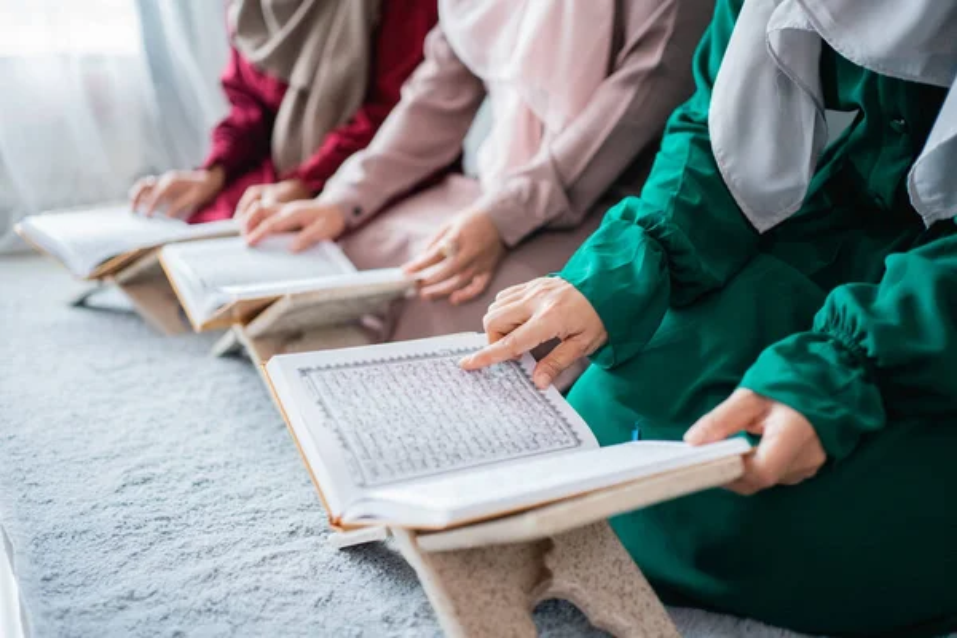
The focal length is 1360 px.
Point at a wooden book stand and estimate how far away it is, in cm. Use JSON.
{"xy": [303, 326], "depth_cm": 182.0}
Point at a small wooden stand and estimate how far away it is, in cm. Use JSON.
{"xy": [144, 294], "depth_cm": 214.6}
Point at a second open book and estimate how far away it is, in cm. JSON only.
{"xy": [448, 434], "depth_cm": 131.3}
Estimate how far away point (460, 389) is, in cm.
138.4
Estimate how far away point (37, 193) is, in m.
2.68
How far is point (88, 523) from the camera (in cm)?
160.4
